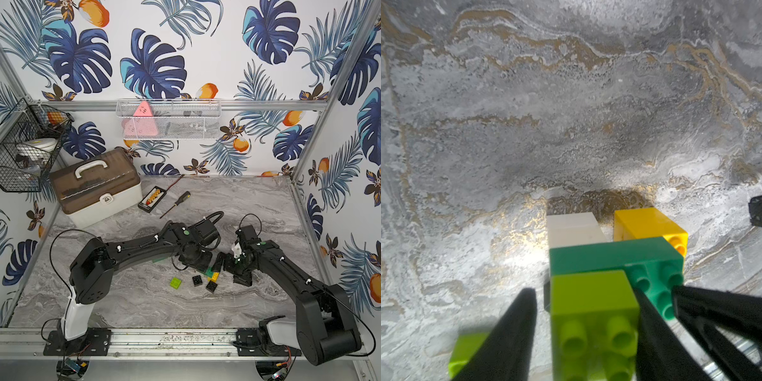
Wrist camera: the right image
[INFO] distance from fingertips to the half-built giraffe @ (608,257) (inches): 0.9
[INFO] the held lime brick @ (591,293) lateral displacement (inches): right 0.1
